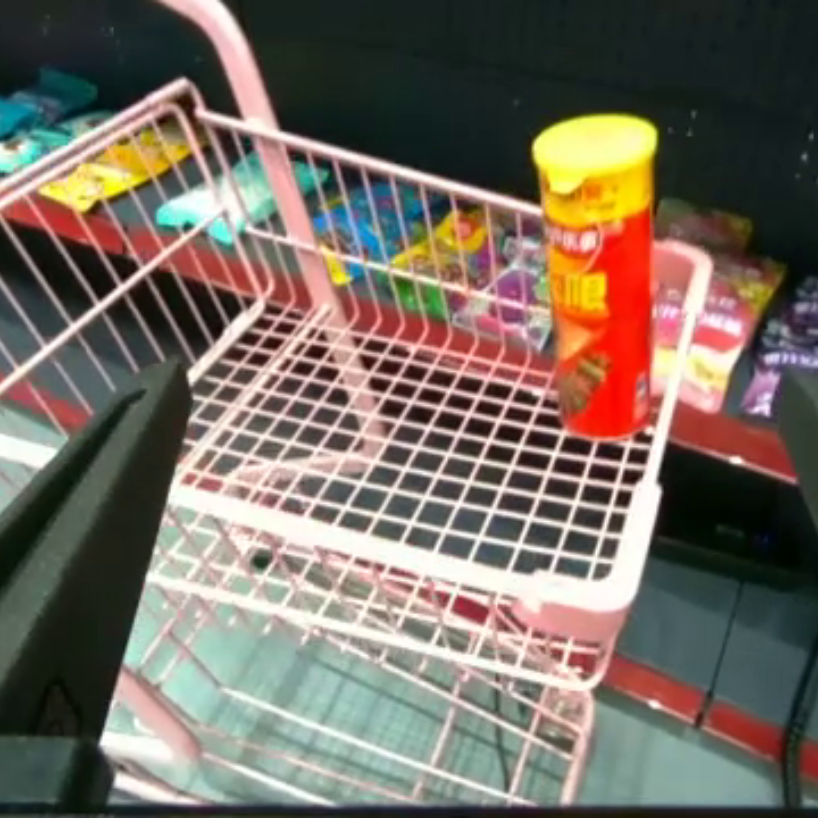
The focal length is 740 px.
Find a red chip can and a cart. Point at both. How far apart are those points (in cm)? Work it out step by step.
Red chip can: at (596, 148), depth: about 42.4 cm
Cart: at (278, 639), depth: about 110.0 cm
Difference across the image: about 57.2 cm
Depth difference = 110.0 - 42.4 = 67.6 cm
Straight-line distance = sqrt(difference across the image^2 + depth difference^2) = sqrt(57.2^2 + 67.6^2) = 88.6 cm
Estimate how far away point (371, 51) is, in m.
0.94
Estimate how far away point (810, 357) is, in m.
0.72
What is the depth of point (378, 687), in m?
1.05
